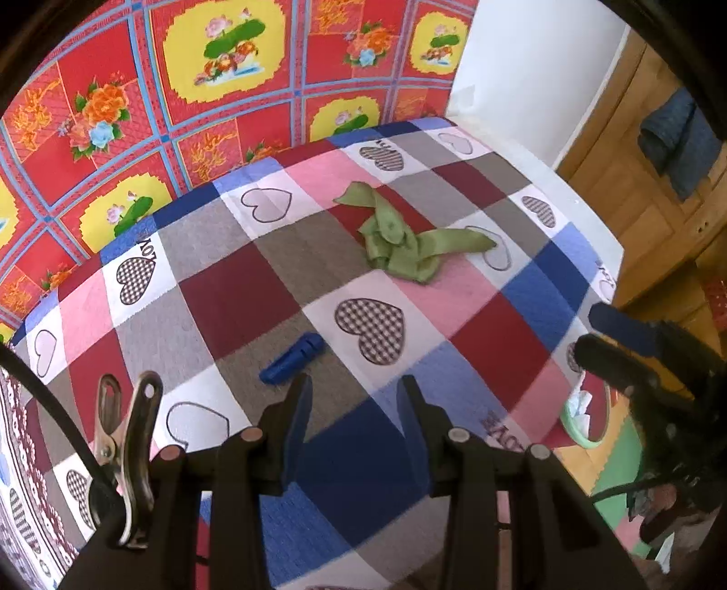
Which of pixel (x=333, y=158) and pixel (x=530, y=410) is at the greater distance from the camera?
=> pixel (x=333, y=158)
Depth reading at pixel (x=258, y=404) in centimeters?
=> 17 centimetres
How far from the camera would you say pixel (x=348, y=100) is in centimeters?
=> 28 centimetres
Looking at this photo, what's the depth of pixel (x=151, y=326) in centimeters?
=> 18 centimetres
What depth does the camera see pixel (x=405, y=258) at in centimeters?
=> 22 centimetres
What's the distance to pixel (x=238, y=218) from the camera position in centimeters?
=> 23 centimetres
